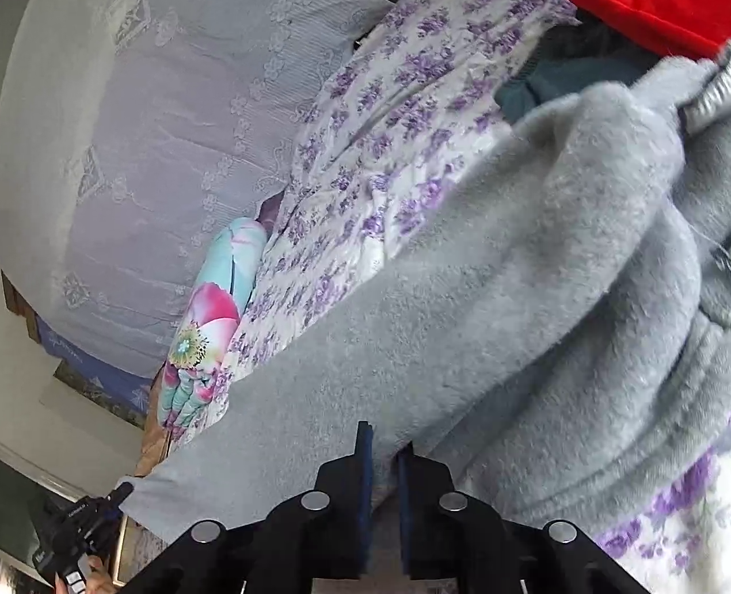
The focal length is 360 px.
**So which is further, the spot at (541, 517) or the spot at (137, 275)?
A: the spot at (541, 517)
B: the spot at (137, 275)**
B

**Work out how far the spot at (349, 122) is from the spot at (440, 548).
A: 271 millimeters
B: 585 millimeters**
B

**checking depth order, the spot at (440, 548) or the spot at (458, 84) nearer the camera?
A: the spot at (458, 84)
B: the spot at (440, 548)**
B

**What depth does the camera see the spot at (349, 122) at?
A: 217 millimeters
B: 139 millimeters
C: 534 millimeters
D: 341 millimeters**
C

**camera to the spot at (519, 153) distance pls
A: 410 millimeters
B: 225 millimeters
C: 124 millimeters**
C

